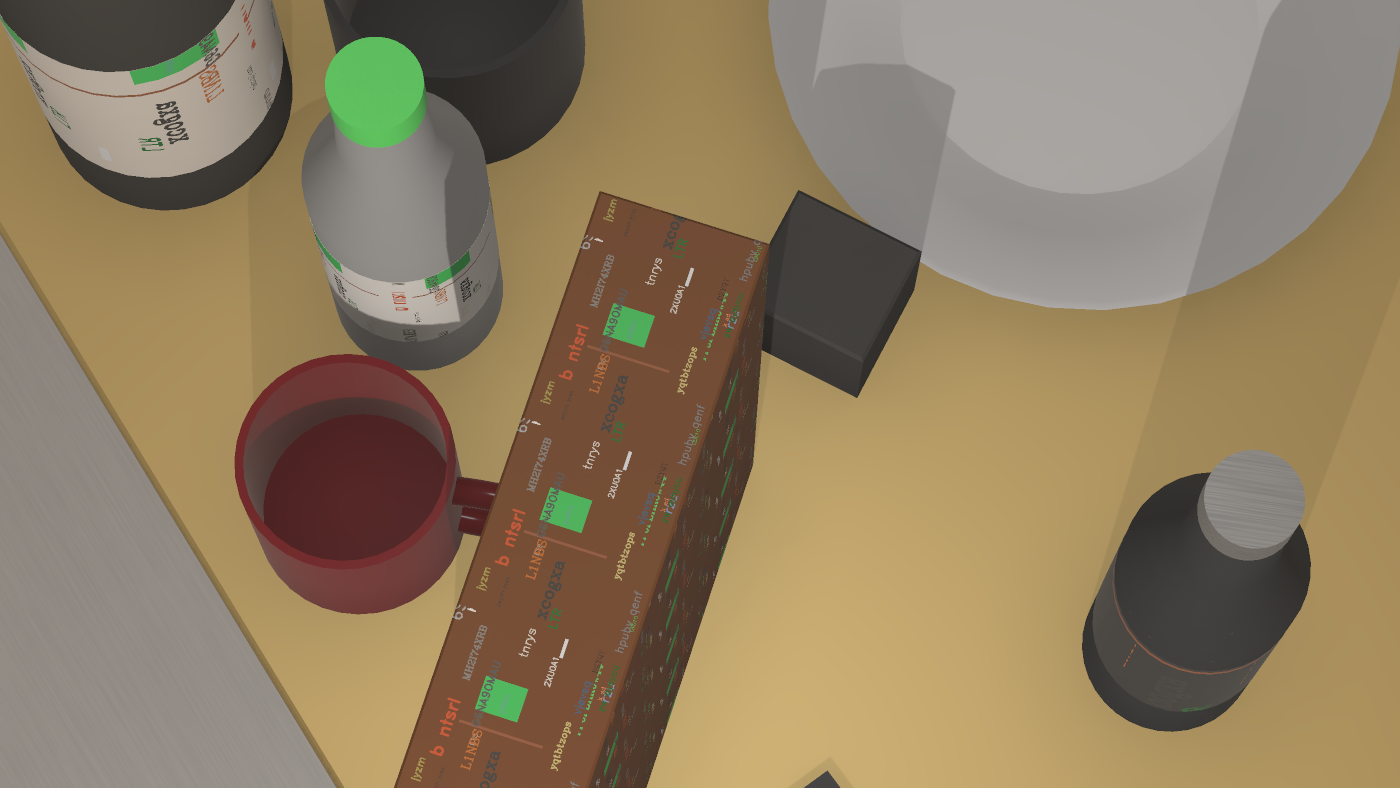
Input: I'd like the distance from the camera to the mug at pixel 355,483. Report lengths in metres. No need to be exact. Just the number.
Output: 1.5
Input: Which one's further back, the spot at pixel 698,764 or the spot at pixel 510,675?
Output: spot at pixel 698,764
Input: Give me the depth of the block at pixel 834,292. Report lengths in metres. No need to be exact. Just the number.
Output: 1.5
Input: Which is more close to camera, the spot at pixel 403,148 or the spot at pixel 1038,147?
Output: spot at pixel 403,148
